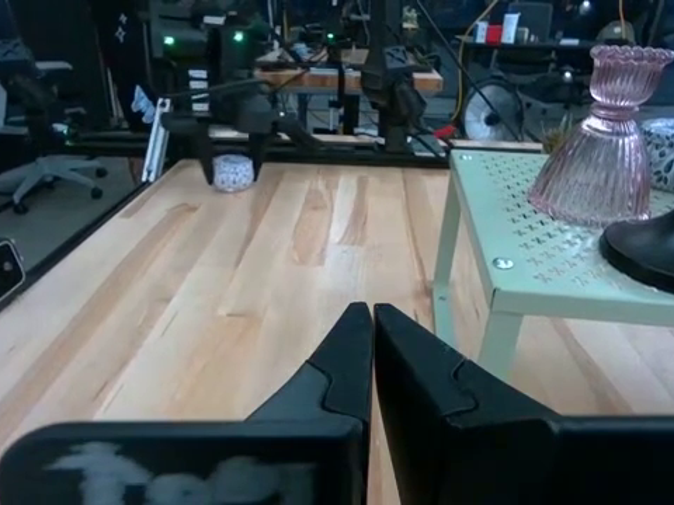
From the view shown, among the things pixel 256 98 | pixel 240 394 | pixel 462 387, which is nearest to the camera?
pixel 462 387

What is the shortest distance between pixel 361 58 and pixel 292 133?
119.3cm

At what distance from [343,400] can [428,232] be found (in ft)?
1.630

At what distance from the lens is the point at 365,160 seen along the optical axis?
75.7cm

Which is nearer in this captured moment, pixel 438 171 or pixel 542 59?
pixel 438 171

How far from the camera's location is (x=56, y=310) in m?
0.395

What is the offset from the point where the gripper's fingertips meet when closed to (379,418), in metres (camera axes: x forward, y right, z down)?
(0.190, 0.018, 0.090)

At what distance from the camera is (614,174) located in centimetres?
24.8

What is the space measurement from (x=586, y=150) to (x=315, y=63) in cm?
164.9

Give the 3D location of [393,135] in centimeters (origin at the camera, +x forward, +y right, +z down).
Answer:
(75.1, 9.3, -19.2)

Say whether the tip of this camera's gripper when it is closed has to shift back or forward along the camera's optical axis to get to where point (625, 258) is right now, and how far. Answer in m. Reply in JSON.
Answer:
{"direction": "forward", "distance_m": 0.098}

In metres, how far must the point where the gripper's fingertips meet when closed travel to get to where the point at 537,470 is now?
0.069

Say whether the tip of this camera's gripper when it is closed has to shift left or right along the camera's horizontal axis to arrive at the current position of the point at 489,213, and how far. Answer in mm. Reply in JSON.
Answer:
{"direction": "right", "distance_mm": 78}

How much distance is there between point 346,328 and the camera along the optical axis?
8.9cm

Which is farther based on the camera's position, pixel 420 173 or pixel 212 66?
pixel 420 173

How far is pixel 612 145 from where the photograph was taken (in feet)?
0.813

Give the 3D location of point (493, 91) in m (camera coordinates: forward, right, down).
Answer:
(3.394, 1.164, -1.196)

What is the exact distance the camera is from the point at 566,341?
0.375m

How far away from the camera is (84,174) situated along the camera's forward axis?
9.489ft

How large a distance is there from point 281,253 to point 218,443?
0.466 m

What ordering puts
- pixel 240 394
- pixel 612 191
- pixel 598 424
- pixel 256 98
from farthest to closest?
1. pixel 256 98
2. pixel 240 394
3. pixel 612 191
4. pixel 598 424

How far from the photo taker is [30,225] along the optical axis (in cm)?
238.0

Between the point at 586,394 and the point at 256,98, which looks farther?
the point at 256,98

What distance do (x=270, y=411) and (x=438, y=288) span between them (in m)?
0.384

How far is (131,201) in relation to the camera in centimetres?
61.0

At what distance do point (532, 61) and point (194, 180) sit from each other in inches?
138.17

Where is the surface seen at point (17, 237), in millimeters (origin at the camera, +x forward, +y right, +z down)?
(2250, -1586, -74)
